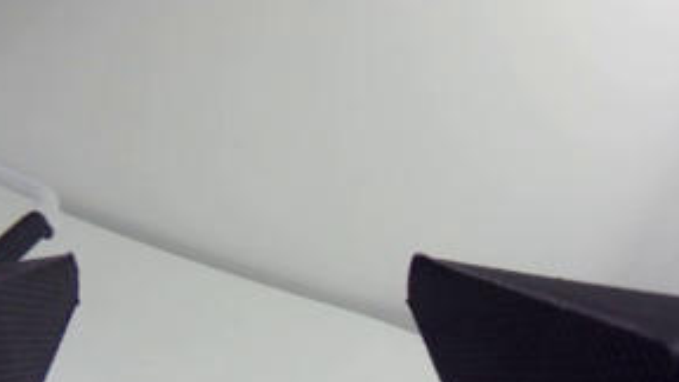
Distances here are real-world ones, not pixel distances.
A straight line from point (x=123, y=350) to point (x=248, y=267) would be 9.0 inches long.
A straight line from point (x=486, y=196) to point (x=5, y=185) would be 20.4 inches long.
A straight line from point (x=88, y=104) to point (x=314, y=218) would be 12.0 inches long.
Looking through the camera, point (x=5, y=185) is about 13.5 inches away.
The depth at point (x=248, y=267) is 26.5 inches.
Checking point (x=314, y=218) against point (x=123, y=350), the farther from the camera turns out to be point (x=314, y=218).
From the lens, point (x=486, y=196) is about 25.2 inches away.
